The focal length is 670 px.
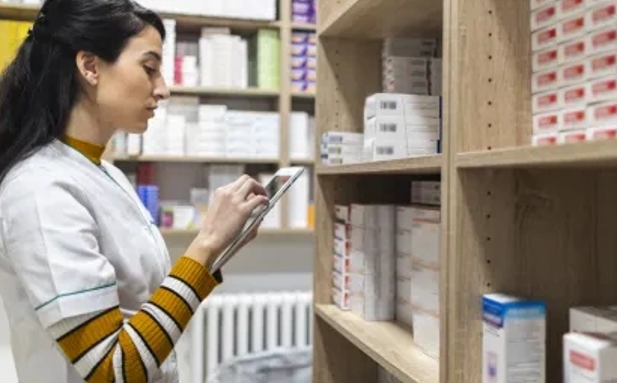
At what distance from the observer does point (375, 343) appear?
1.54 m

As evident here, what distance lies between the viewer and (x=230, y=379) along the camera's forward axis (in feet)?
9.87

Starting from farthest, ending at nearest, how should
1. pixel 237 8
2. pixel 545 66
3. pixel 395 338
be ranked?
pixel 237 8, pixel 395 338, pixel 545 66

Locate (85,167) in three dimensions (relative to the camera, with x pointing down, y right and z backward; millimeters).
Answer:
(-55, -508, -1569)

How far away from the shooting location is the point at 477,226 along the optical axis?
1.11 m

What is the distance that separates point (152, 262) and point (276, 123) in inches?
66.0

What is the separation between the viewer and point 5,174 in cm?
149

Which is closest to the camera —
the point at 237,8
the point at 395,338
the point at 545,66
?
the point at 545,66

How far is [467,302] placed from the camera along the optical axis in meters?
1.11

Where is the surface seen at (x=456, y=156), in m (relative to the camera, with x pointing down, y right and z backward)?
(-0.06, 0.25, -1.11)

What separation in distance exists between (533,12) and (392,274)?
898 mm

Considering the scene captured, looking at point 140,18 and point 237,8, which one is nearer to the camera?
point 140,18

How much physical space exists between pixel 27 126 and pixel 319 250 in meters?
0.90

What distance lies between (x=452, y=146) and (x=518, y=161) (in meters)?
0.22

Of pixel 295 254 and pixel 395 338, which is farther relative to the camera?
pixel 295 254

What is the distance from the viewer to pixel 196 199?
323cm

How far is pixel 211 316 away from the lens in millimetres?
3204

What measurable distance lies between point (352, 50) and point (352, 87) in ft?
0.37

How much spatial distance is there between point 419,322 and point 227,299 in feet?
6.11

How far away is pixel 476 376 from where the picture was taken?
112 centimetres

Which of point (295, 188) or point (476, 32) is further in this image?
point (295, 188)

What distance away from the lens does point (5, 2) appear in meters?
2.91

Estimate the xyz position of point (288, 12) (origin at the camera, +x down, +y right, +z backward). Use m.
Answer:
(-0.85, -0.09, -3.18)
